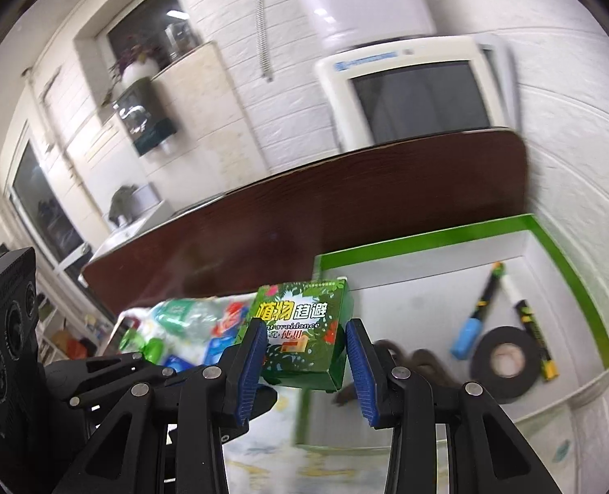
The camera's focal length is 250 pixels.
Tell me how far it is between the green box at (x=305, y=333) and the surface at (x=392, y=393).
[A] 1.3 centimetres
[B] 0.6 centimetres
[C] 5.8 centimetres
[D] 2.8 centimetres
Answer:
C
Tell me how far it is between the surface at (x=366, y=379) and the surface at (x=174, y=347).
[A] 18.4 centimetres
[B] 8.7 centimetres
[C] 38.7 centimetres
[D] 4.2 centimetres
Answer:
C
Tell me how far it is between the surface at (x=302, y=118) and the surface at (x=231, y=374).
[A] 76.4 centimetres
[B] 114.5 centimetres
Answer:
A
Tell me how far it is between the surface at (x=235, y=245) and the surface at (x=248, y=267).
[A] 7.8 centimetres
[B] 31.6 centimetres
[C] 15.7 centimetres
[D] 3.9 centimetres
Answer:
D
